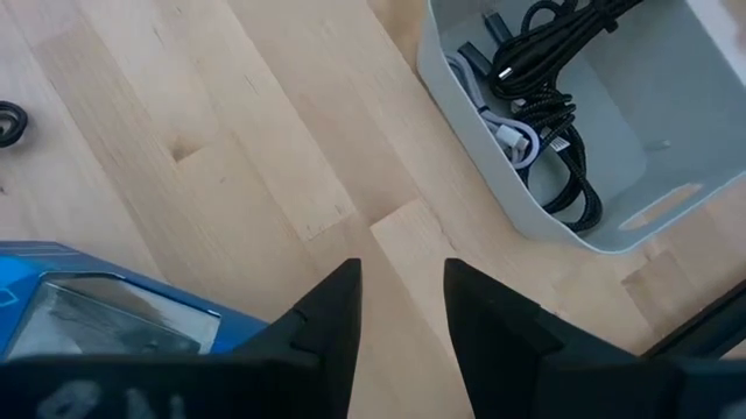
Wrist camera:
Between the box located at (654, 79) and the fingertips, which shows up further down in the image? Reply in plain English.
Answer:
In the image, the fingertips appear further down.
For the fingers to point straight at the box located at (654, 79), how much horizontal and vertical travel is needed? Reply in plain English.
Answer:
192 mm to the right and 50 mm up.
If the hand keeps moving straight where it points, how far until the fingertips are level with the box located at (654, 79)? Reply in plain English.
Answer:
Something like 188 mm.
